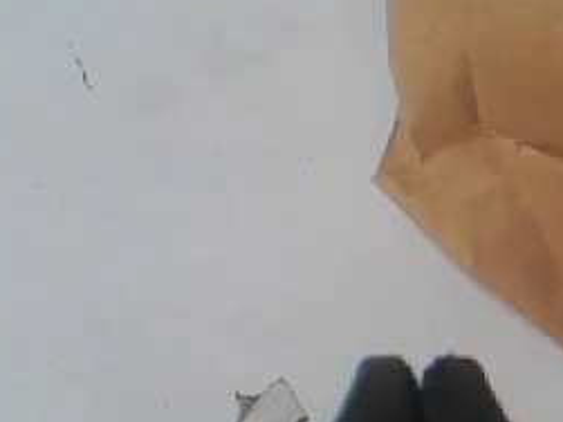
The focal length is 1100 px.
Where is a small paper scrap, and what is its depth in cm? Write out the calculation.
Position in the image: (268, 411)
Edges: (236, 412), (301, 405)
Apparent size = √((301 − 236)² + (412 − 405)²) = 65 px
Real size ≈ 1.8 cm
Depth = focal length × real size / apparent size = 1100 × 1.8 / 65 = 30.5 cm
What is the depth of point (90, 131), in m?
0.427
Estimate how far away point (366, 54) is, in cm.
48.3
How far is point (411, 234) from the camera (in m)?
0.381
